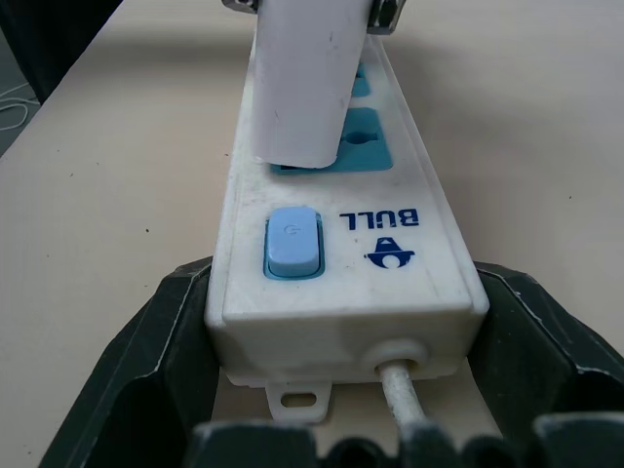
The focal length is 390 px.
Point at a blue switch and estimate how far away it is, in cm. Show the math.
Position in the image: (292, 243)
Edge pixels: (265, 242), (319, 242)
Apparent size = 319 − 265 = 54 px
Real size ≈ 1.1 cm
Depth = focal length × real size / apparent size = 390 × 1.1 / 54 = 7.9 cm
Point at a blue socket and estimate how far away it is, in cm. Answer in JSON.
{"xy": [361, 141], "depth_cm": 11.3}
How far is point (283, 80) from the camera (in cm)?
8.5
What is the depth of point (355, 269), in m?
0.078
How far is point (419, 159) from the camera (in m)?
0.103
